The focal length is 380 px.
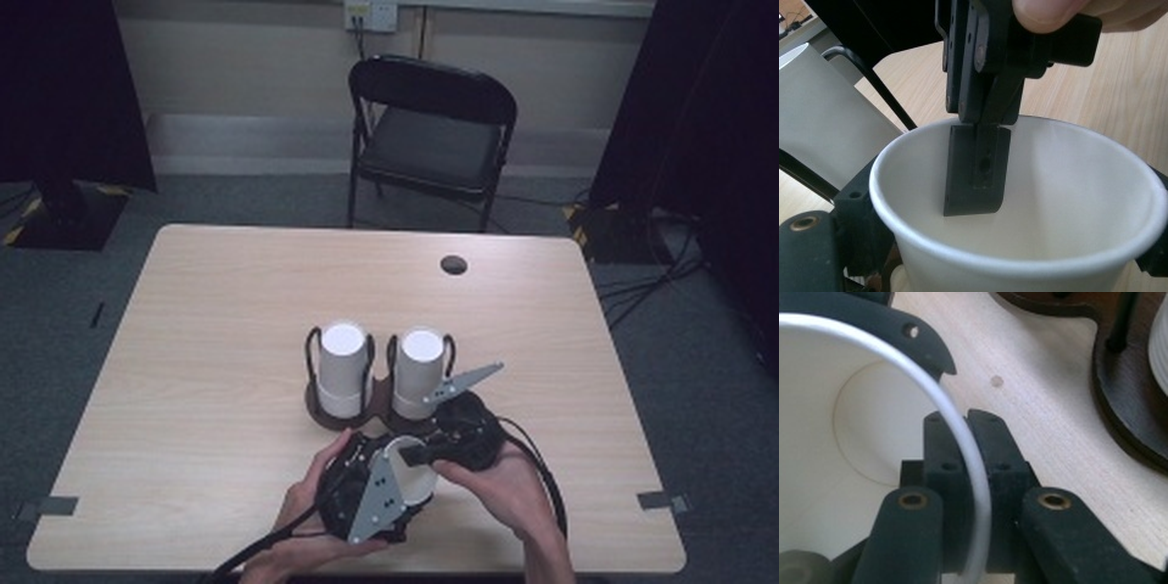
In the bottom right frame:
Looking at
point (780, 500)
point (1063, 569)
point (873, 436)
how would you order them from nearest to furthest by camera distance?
point (1063, 569) → point (780, 500) → point (873, 436)

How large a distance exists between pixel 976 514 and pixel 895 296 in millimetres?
177

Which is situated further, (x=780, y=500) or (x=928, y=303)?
(x=928, y=303)

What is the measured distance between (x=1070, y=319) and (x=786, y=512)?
15.6cm

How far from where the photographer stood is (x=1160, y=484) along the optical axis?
164 mm

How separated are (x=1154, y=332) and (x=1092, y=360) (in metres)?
0.027

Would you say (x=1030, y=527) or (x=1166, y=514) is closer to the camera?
(x=1030, y=527)

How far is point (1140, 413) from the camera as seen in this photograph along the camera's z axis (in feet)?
0.532

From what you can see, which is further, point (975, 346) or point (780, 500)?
point (975, 346)

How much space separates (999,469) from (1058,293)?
0.135 meters

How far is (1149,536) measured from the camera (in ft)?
0.524

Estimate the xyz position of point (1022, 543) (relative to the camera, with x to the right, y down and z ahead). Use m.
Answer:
(0.009, 0.020, 0.076)

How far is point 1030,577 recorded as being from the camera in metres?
0.074

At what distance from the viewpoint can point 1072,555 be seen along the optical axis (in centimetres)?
5.8

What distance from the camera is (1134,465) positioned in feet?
0.551

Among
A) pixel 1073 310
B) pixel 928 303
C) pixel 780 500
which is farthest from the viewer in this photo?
pixel 928 303

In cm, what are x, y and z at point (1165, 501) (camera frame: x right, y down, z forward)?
(7.6, 2.5, 16.2)

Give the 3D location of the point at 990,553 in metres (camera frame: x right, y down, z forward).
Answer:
(0.003, 0.023, 0.078)

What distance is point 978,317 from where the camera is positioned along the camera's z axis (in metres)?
0.200

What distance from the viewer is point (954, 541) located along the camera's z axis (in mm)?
75

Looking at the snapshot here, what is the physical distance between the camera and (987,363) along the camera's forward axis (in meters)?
0.192

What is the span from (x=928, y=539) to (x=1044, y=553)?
1.9cm

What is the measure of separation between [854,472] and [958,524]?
3.74 inches
